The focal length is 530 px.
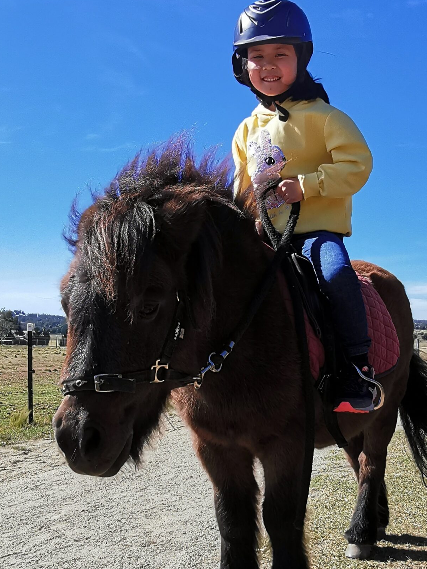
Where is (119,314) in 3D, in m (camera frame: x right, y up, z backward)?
(-0.37, -0.12, -2.18)

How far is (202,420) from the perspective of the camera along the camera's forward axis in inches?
110

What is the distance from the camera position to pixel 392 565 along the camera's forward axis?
3.90 m

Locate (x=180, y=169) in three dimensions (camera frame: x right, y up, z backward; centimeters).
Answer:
(-17, 60, -271)

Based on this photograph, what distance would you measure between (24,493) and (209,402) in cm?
427

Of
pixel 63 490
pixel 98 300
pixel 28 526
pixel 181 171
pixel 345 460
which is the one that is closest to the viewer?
pixel 98 300

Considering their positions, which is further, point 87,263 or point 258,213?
point 258,213

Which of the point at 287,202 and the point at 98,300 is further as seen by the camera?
the point at 287,202

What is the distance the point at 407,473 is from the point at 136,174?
217 inches

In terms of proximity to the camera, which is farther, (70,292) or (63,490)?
(63,490)

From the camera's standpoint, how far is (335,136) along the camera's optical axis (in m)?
3.16

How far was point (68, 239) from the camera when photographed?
2698 millimetres

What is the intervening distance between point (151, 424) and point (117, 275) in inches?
29.9

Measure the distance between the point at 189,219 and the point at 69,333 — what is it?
705mm

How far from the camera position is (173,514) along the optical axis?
5.23 m

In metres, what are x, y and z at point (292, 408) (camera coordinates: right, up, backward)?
(0.42, -0.64, -2.78)

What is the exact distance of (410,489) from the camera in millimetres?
5799

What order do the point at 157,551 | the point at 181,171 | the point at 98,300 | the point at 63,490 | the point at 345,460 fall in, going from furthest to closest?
the point at 345,460 → the point at 63,490 → the point at 157,551 → the point at 181,171 → the point at 98,300

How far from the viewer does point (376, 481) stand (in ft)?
14.2

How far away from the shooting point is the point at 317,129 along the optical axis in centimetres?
327

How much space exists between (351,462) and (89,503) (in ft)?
8.95

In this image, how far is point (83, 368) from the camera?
2.10 metres

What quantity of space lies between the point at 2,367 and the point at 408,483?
93.5 ft
